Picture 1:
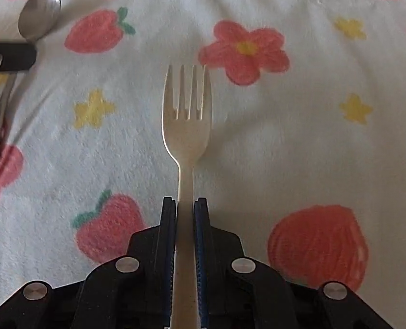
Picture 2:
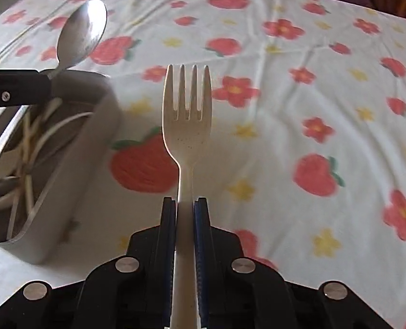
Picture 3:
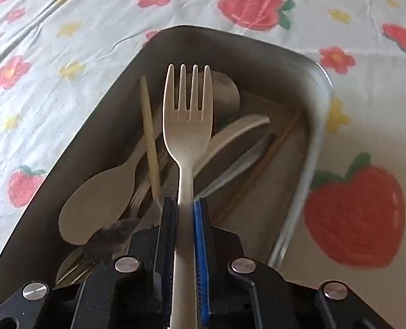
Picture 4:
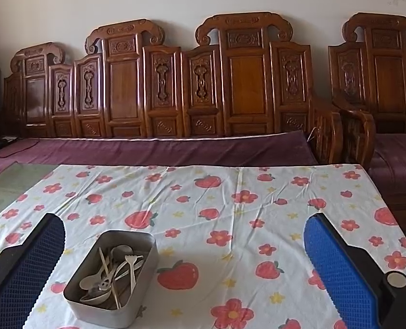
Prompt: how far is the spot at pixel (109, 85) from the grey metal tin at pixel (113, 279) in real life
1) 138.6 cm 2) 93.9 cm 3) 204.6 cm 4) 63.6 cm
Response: 1

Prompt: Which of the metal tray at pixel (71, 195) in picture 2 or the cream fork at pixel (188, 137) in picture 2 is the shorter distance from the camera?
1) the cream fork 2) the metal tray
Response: 1

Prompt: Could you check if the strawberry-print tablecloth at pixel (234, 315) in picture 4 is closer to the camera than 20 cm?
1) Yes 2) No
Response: 2

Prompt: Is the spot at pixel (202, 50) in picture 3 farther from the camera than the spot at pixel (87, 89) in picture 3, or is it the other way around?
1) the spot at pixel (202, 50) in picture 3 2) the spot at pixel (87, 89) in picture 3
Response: 2

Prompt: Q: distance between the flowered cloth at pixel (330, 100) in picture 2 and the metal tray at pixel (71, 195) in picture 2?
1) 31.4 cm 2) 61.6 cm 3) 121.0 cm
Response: 1

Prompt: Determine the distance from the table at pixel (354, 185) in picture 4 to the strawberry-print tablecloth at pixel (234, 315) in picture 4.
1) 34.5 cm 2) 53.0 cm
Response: 2

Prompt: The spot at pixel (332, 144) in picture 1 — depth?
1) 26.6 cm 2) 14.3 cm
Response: 2

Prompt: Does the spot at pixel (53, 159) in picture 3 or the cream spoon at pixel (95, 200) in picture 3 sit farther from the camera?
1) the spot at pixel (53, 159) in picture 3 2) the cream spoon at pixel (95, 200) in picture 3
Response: 1

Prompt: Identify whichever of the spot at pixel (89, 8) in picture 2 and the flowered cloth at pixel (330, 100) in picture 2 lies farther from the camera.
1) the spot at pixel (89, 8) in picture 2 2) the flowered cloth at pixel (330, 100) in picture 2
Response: 2

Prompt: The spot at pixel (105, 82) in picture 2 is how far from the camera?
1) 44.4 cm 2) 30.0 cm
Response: 2

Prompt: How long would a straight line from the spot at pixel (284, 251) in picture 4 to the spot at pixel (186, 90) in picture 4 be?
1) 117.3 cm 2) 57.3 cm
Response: 1

